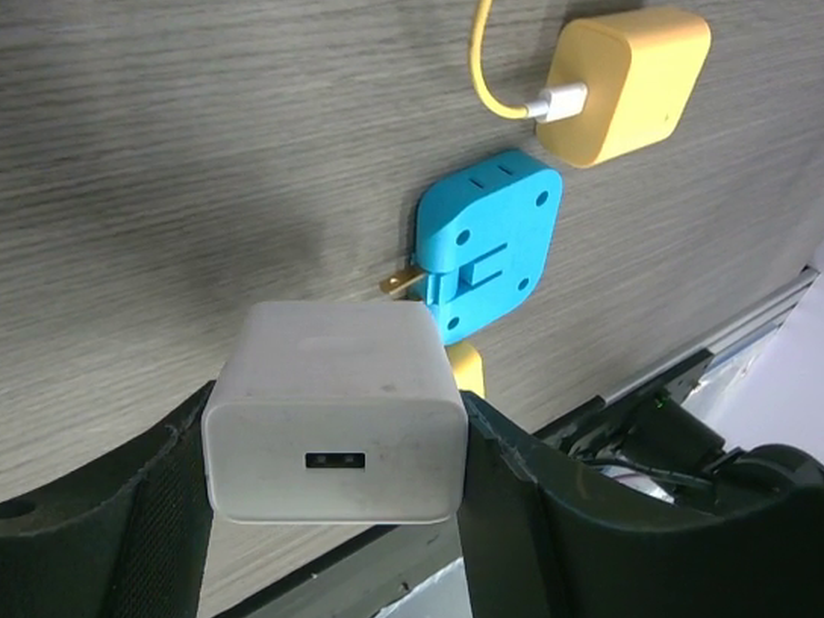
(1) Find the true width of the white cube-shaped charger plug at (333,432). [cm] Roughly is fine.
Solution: 5 cm
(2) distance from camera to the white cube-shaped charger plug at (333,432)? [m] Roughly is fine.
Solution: 0.11 m
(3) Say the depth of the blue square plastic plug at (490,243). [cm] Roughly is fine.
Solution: 20 cm
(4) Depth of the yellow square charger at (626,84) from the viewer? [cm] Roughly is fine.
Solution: 17 cm
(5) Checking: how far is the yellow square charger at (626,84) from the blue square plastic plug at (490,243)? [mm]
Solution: 62 mm
